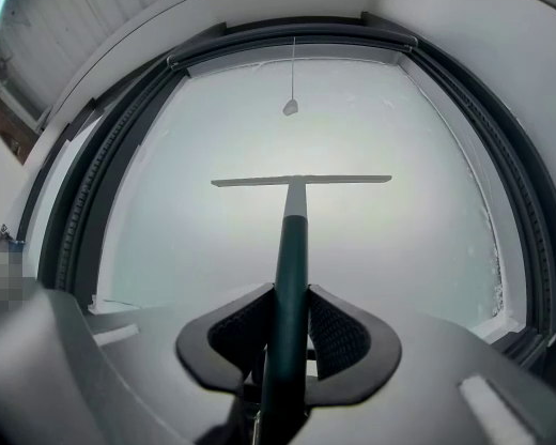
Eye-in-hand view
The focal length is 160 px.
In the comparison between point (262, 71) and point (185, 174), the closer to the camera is point (185, 174).
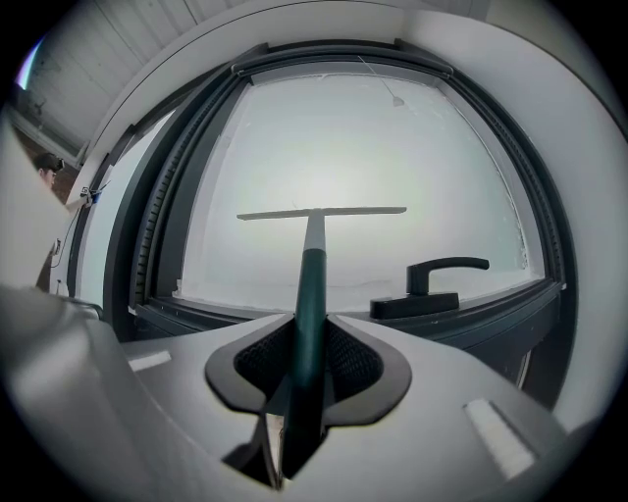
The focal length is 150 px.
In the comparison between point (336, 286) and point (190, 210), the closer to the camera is point (336, 286).
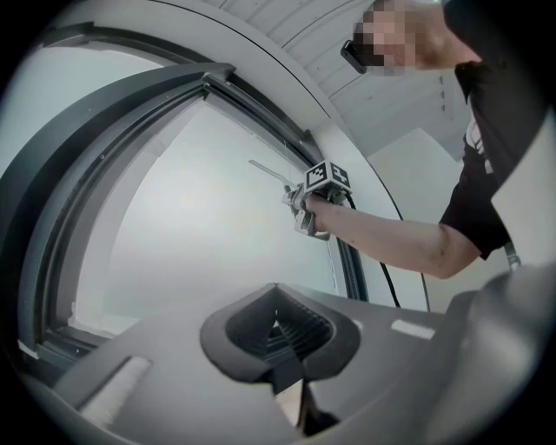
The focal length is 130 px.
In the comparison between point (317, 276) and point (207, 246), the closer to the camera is point (207, 246).
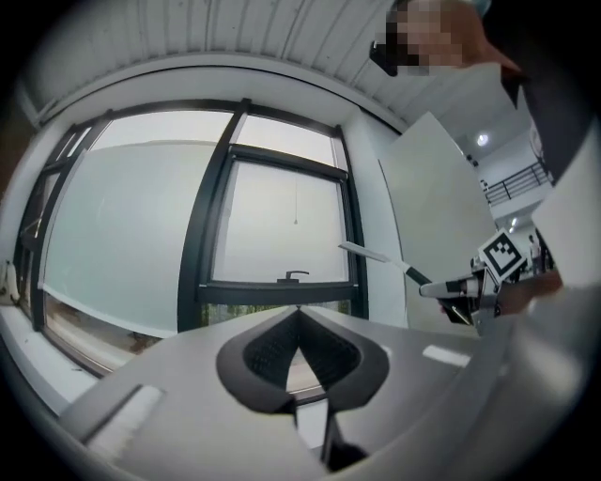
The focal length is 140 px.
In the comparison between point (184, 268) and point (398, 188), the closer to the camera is point (184, 268).
